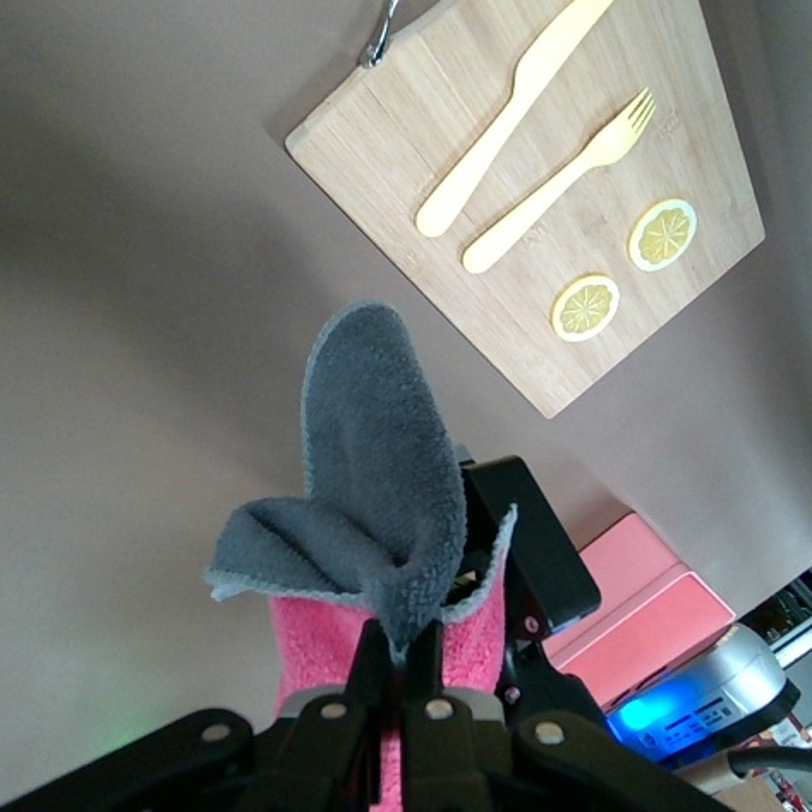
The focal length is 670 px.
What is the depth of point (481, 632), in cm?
16.8
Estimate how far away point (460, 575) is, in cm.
16.8
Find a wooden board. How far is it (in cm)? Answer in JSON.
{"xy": [397, 124], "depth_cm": 37.8}
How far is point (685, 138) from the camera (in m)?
0.47
